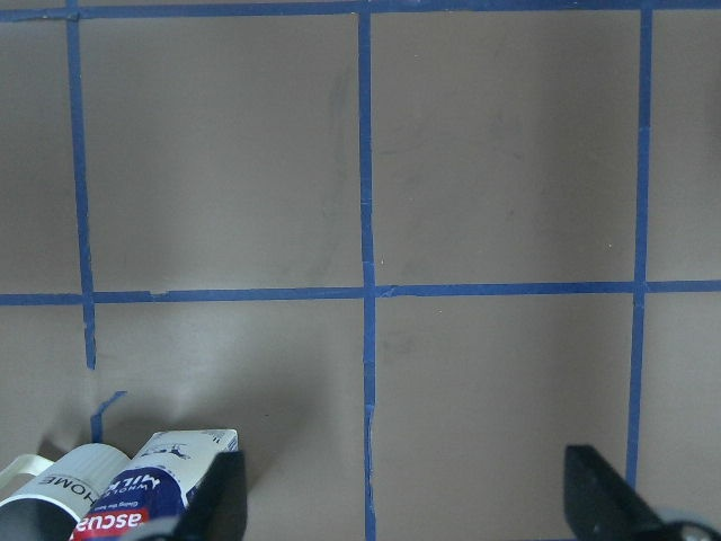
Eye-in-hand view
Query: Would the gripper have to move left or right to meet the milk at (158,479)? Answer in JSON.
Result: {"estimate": "left"}
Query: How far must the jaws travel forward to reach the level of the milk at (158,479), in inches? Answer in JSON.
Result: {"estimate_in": 8.0}
